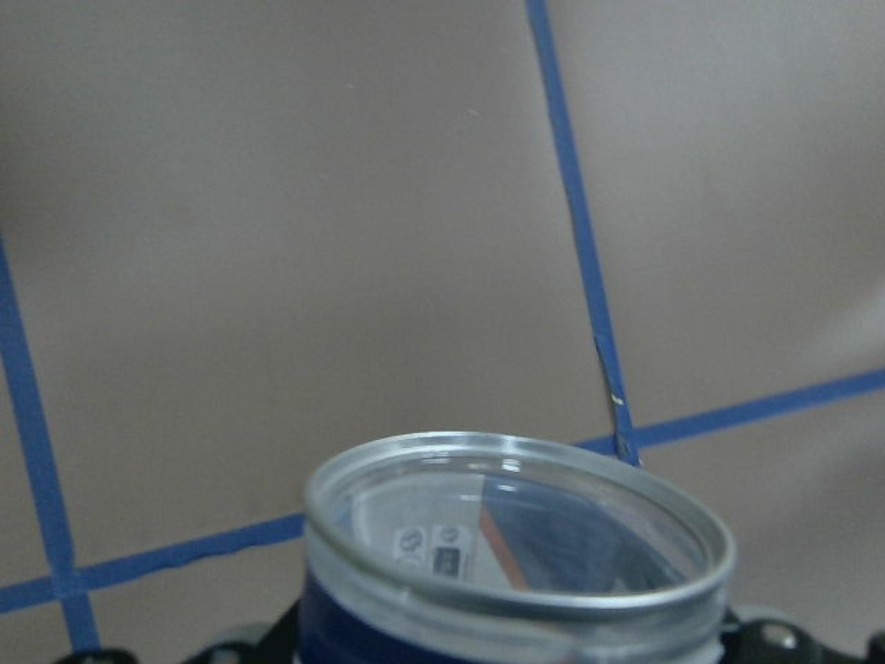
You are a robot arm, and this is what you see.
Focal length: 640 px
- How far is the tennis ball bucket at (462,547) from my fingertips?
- About 1.5 centimetres straight-line.
